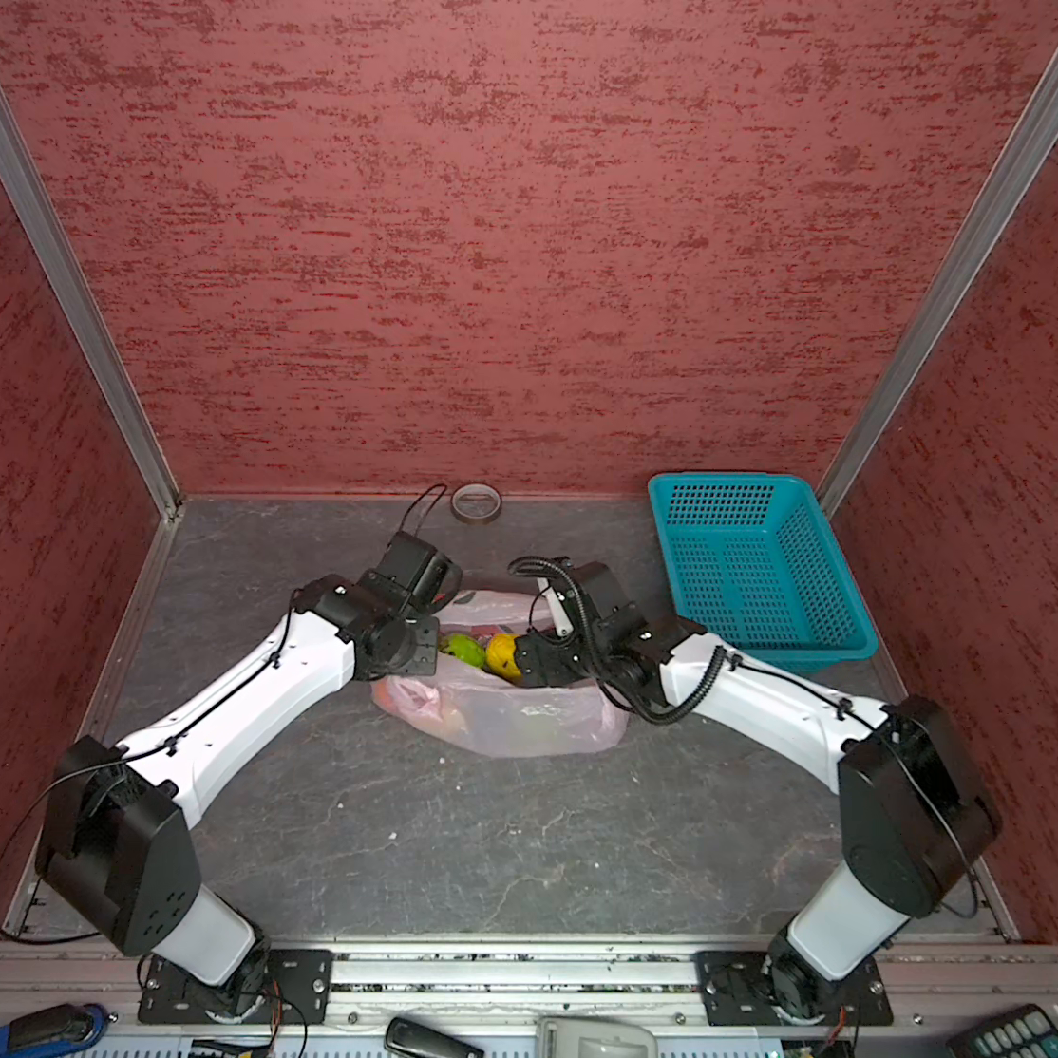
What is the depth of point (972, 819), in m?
0.479
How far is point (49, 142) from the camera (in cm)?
82.6
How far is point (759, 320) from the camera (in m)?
1.005
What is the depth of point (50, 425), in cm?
92.7
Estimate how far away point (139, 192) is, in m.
0.864
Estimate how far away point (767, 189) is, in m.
0.862
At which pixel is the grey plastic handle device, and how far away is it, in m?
(604, 1053), 0.694 m
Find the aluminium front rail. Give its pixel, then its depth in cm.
(433, 987), 76.5 cm
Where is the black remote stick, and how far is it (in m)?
(409, 1037), 0.687 m
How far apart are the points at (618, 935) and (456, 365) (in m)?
0.801
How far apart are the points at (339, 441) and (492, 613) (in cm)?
50.2
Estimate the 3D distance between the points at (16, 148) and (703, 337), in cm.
92.1
